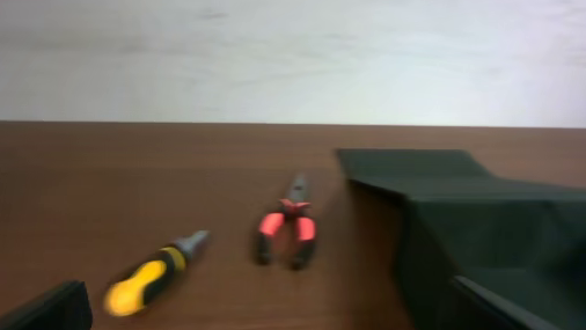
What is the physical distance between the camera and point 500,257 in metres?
0.35

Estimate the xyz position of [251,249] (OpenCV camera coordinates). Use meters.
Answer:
(-0.040, 0.081, 0.358)

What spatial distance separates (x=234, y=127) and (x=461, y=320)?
1.759 feet

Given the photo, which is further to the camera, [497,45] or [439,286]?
[497,45]

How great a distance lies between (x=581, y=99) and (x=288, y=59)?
1.678 ft

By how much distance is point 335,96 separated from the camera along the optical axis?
61.9cm

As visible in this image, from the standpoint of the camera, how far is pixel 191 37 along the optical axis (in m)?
0.55

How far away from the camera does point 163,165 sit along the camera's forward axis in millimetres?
484

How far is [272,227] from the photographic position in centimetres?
36.3

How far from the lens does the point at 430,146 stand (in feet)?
1.93

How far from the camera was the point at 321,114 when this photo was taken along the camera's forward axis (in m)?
0.63

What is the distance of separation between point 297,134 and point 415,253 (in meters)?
0.32

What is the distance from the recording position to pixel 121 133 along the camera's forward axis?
0.56m

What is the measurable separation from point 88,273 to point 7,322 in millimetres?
283

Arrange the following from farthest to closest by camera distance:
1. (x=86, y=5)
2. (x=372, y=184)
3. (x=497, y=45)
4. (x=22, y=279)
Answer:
1. (x=497, y=45)
2. (x=86, y=5)
3. (x=372, y=184)
4. (x=22, y=279)

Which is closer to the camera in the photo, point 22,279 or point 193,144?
point 22,279

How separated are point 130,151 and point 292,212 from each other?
0.26 meters

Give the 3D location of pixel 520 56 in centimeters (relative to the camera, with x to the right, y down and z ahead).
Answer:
(36.2, -17.4, 62.3)

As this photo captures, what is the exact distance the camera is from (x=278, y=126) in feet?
2.02

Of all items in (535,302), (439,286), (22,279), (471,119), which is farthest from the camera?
(471,119)

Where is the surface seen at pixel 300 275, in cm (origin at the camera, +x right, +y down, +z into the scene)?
(0.6, 9.8, 33.5)

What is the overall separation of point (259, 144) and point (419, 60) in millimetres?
286

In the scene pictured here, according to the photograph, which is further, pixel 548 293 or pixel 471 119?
pixel 471 119
